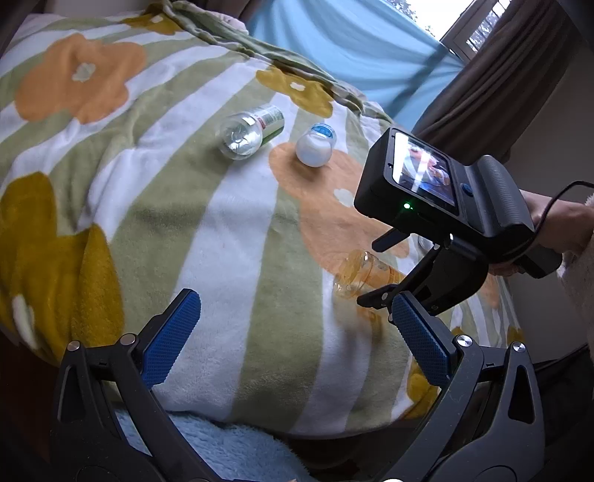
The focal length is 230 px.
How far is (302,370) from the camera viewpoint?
180 millimetres

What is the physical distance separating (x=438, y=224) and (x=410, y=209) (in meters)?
0.02

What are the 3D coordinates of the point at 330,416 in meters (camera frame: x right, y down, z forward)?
(0.032, 0.180, 0.168)

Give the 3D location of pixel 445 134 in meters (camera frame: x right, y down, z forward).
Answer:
(0.833, -0.543, 1.012)

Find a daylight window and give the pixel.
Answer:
(472, 29)

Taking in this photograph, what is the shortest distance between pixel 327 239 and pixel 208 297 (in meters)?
0.17

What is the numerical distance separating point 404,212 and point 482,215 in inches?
2.01

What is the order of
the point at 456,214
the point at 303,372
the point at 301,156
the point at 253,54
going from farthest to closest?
the point at 253,54 → the point at 301,156 → the point at 303,372 → the point at 456,214

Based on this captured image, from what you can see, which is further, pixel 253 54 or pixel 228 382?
pixel 253 54

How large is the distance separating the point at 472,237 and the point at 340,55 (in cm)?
111.8

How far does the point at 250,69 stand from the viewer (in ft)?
1.54

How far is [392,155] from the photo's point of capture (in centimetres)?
11.1

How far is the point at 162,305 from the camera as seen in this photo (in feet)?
0.48

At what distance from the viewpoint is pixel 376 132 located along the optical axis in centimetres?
62.7

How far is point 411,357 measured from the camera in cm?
23.9

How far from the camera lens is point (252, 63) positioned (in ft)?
1.62

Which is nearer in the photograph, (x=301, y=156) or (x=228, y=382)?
(x=228, y=382)

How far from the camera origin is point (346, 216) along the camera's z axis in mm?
336
